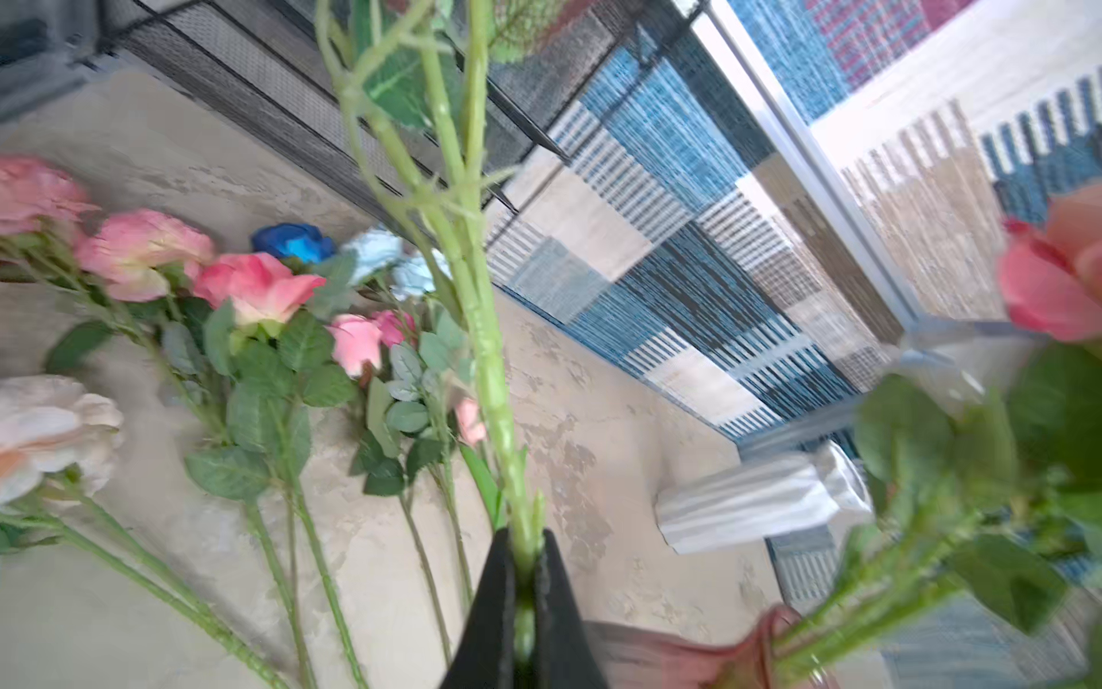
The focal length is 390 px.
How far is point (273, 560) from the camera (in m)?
0.268
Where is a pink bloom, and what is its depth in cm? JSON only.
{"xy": [143, 240], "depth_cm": 26.7}
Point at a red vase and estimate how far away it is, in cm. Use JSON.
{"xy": [644, 658], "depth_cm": 29.4}
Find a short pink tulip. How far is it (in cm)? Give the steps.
Pixel: (357, 336)
Edge pixels: (350, 314), (364, 371)
Span in pixels = sqrt((364 - 350)^2 + (371 - 314)^2) = 59 px
True span ≈ 5.0 cm
Distance = focal length * true span / span in pixels = 390 * 5.0 / 59 = 33.1 cm
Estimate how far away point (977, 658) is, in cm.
53.5
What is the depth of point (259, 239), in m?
0.343
